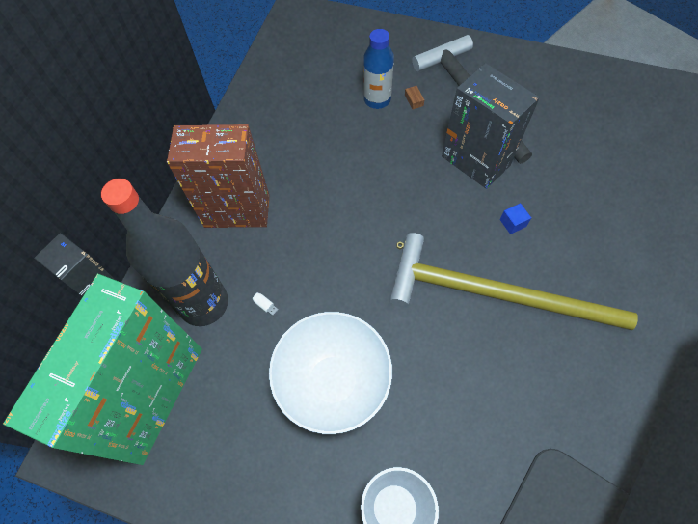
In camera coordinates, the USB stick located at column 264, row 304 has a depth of 762 mm.
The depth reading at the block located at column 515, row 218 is 790 mm.
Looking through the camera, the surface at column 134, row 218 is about 527 mm away.
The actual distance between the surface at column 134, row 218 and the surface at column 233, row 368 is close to 288 mm.
